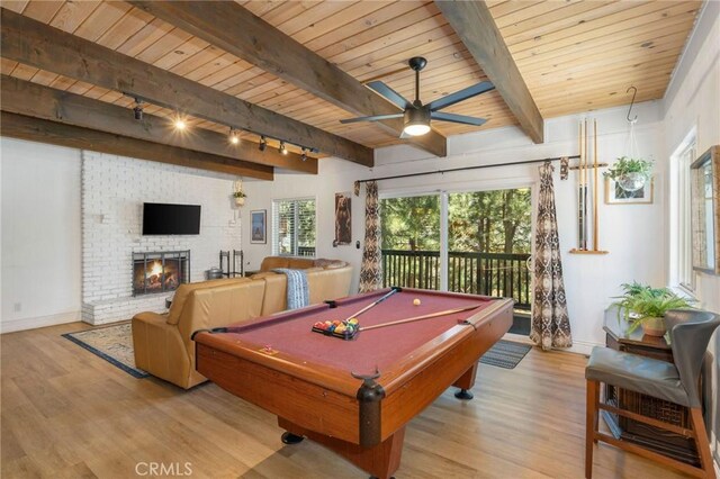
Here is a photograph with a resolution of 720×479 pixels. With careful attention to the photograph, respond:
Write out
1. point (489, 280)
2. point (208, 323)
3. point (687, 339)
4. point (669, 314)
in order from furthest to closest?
point (489, 280), point (208, 323), point (669, 314), point (687, 339)

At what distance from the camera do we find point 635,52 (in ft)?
8.77

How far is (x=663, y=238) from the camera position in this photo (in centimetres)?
361

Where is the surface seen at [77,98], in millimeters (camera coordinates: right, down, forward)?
(-2910, -1452, 3543)

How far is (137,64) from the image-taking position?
2.83m

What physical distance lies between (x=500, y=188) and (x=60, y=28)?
459cm

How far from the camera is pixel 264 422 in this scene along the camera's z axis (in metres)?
2.59

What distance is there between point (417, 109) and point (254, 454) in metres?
2.70

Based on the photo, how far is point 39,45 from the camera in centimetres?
237

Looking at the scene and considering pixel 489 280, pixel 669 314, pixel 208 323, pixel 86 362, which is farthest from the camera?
pixel 489 280

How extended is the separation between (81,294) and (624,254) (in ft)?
24.8

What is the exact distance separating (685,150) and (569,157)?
1.13 meters

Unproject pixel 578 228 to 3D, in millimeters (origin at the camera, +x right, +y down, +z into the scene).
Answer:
(2563, -125, 4035)

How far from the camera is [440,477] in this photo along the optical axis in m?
1.98

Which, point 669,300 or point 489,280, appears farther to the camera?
point 489,280

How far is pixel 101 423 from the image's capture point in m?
2.54

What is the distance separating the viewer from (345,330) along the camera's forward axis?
6.63 ft

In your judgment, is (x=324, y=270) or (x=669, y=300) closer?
(x=669, y=300)

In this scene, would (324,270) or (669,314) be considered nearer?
(669,314)

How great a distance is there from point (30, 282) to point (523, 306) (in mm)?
7206

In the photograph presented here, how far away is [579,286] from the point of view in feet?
13.3

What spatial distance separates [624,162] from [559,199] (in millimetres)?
841

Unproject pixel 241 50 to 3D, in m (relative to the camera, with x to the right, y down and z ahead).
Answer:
(-0.74, -1.18, 2.15)
